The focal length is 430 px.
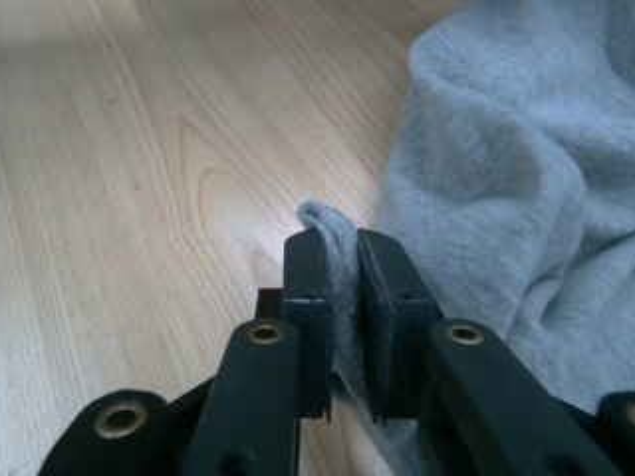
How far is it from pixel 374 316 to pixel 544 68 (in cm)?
15.0

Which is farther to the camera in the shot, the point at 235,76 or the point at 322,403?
the point at 235,76

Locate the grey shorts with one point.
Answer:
(574,199)

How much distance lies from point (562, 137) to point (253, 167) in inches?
4.55

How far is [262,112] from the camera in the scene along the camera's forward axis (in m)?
0.190

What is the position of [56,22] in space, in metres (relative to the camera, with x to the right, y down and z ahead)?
(-0.136, -0.113, 0.218)

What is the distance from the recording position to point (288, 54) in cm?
20.7

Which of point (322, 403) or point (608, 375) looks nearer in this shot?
point (322, 403)

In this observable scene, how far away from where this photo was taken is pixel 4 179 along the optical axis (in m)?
0.170

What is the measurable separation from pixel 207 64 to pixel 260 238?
3.93 inches

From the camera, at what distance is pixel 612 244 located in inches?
5.89

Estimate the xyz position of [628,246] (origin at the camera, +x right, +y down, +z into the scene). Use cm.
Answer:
(10.3, 0.3, 14.7)

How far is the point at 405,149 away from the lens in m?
0.172

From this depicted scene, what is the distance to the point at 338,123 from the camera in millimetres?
187

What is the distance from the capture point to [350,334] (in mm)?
93

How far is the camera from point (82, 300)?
0.147m

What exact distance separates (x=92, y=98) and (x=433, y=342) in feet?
0.627

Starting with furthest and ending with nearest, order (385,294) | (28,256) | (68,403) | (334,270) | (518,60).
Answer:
1. (518,60)
2. (28,256)
3. (68,403)
4. (334,270)
5. (385,294)
